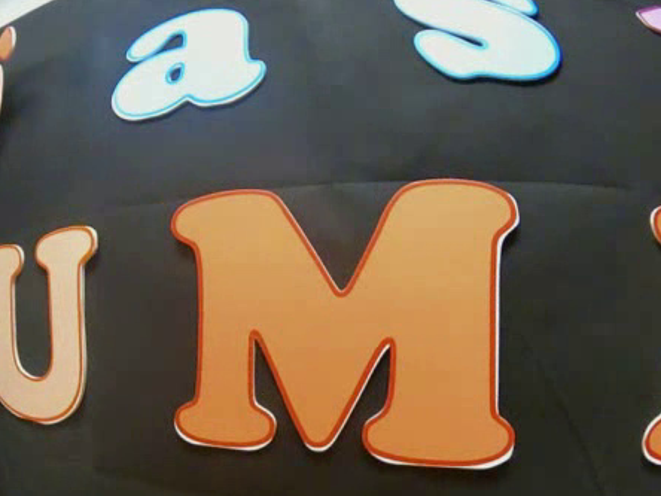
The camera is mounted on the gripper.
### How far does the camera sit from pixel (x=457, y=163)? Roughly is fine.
The depth of pixel (x=457, y=163) is 49 cm.

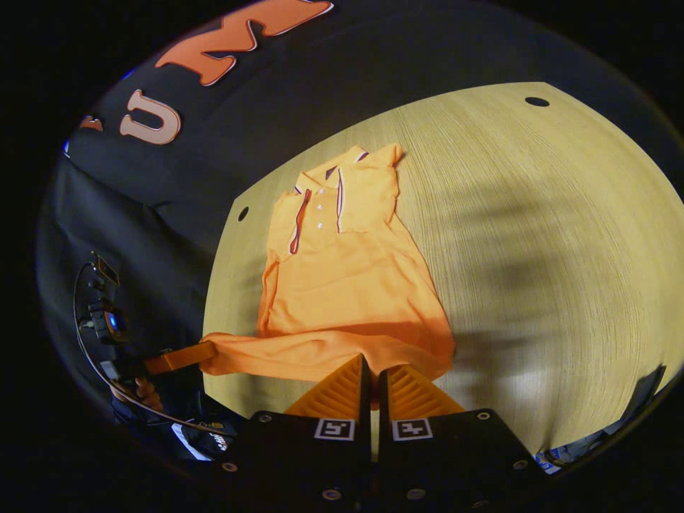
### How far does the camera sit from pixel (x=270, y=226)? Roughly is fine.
The depth of pixel (x=270, y=226) is 47 cm.

